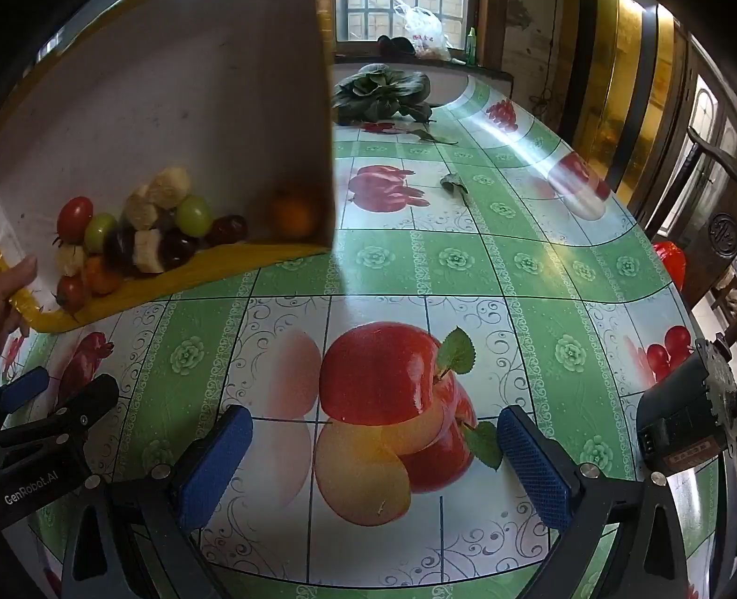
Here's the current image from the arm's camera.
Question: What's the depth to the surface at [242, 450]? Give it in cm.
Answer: 9.2

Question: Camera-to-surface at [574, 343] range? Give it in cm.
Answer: 13.0

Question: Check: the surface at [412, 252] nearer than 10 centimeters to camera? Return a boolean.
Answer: False

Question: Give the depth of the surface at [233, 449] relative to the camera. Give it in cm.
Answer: 8.4

